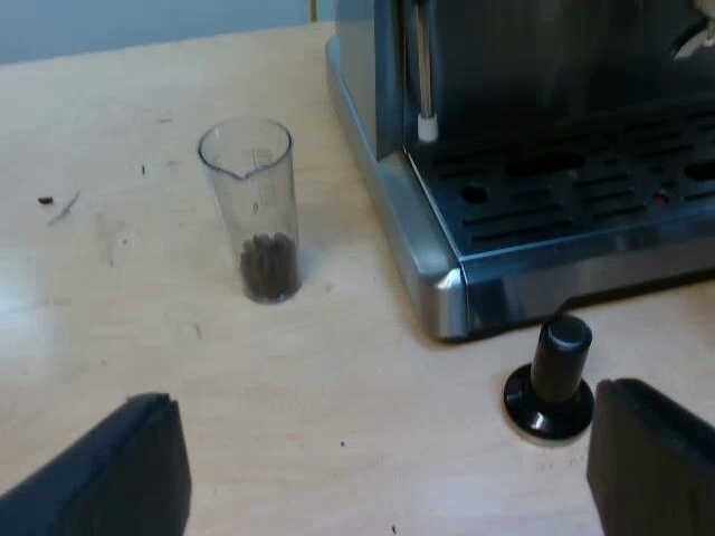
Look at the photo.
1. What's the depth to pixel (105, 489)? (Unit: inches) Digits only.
3.5
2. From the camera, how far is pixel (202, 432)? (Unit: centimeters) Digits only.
38.4
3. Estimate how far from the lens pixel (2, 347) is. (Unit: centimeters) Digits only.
42.7
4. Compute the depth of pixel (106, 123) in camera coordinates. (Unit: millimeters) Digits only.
589
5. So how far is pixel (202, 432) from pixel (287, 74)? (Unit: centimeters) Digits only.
37.9
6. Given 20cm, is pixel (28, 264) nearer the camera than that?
no
